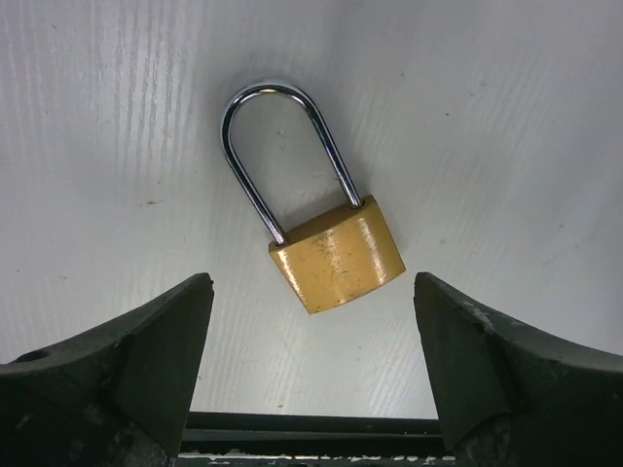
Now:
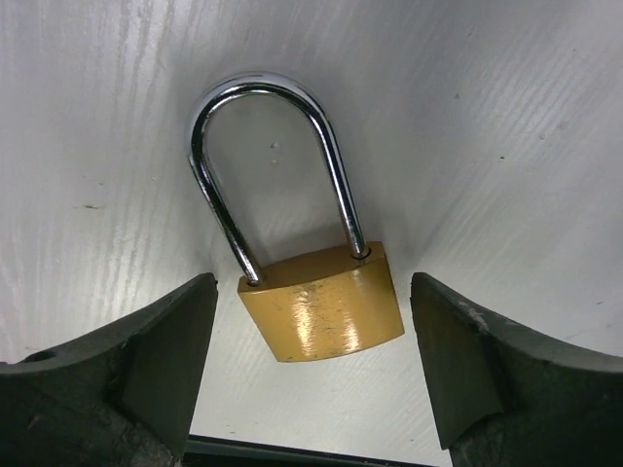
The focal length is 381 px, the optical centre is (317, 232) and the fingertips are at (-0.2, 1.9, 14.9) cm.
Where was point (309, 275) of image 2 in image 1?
[322, 227]
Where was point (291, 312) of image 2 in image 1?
[313, 262]
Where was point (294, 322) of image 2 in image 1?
[316, 270]
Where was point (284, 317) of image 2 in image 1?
[308, 267]
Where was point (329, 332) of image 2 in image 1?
[345, 275]
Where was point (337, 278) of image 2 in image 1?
[343, 225]
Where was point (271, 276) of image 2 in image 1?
[292, 236]
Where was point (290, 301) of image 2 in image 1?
[310, 251]
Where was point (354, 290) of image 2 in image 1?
[358, 233]
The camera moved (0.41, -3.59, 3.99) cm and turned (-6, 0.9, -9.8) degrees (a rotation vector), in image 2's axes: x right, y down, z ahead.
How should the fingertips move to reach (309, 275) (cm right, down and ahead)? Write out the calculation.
In image 1: (322, 227)
Lens distortion: small
With the camera's turn undone = (322, 227) rotated by (6, -0.9, 9.8) degrees = (320, 188)
Shift in y = 188 - 275 = -87 px
Pixels from centre = 188 - 232 = -44 px
Depth = (focal length * move down - pixels from centre * move ahead) / shift = (381 * (-3.59) - (-44) * 3.99) / (-87) = (-1367.79 - (-175.56)) / (-87) = -1192.23 / (-87) = 13.7 cm
Right of the camera = (x - centre x) * depth / focal length = (309 - 317) * 13.7 / 381 = -0.3 cm
Down from the camera = (y - centre y) * depth / focal length = (275 - 232) * 13.7 / 381 = 1.5 cm
From the fingertips = (right, down, depth) - fingertips = (-0.3, 1.5, 13.7) - (-0.2, 1.9, 14.9) = (-0.1, -0.4, -1.2) cm
Between the fingers? maybe
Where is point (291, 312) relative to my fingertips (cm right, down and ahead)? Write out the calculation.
In image 1: (313, 262)
Lens distortion: small
With the camera's turn undone = (313, 262) rotated by (6, -0.9, 9.8) degrees = (305, 221)
Shift in y = 221 - 312 = -91 px
Pixels from centre = 221 - 232 = -11 px
Depth = (focal length * move down - pixels from centre * move ahead) / shift = (381 * (-3.59) - (-11) * 3.99) / (-91) = (-1367.79 - (-43.89)) / (-91) = -1323.9 / (-91) = 14.5 cm
Right of the camera = (x - centre x) * depth / focal length = (291 - 317) * 14.5 / 381 = -1.0 cm
Down from the camera = (y - centre y) * depth / focal length = (312 - 232) * 14.5 / 381 = 3.0 cm
From the fingertips = (right, down, depth) - fingertips = (-1.0, 3.0, 14.5) - (-0.2, 1.9, 14.9) = (-0.8, 1.1, -0.4) cm
Between the fingers? yes
